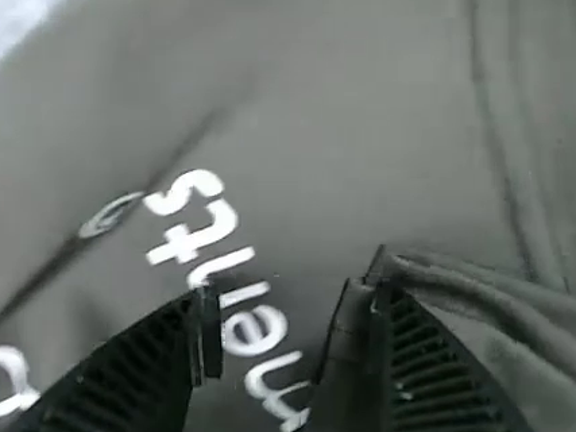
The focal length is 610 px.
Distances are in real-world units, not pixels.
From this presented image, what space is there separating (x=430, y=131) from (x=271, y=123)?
33 mm

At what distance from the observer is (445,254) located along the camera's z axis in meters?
0.13

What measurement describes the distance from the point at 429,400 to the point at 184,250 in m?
0.06

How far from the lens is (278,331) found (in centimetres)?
13.5

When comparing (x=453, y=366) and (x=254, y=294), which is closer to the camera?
(x=453, y=366)

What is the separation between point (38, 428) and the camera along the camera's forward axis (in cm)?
8.6

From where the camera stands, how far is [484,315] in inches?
5.28

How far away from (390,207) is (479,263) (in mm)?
23

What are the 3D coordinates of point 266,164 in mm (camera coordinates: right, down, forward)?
(-4, -11, 127)

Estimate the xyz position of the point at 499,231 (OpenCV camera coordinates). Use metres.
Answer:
(0.044, 0.003, 0.134)

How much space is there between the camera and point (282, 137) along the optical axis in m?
0.13

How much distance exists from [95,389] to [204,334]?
0.093ft

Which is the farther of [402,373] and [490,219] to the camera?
[490,219]

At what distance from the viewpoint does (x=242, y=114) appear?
125 mm

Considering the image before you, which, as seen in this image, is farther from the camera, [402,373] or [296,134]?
[296,134]

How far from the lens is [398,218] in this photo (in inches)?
5.16

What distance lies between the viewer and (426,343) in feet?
0.35

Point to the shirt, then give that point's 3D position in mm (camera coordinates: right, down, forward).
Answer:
(271,131), at (-3, -17, 126)
